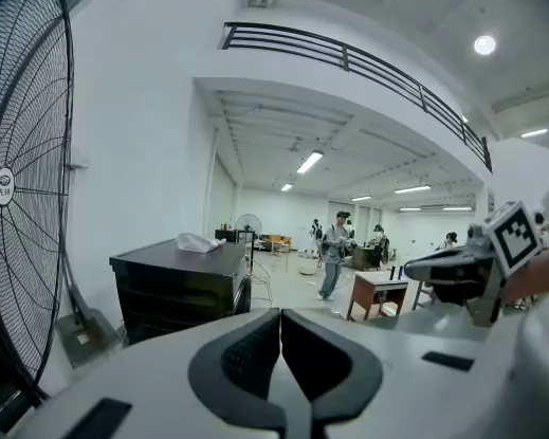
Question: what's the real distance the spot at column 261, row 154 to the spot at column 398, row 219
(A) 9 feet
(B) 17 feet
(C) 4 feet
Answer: (B)

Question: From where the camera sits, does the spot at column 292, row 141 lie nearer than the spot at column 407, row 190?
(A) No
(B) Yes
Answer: (B)

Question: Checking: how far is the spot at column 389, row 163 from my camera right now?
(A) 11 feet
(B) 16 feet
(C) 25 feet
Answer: (A)

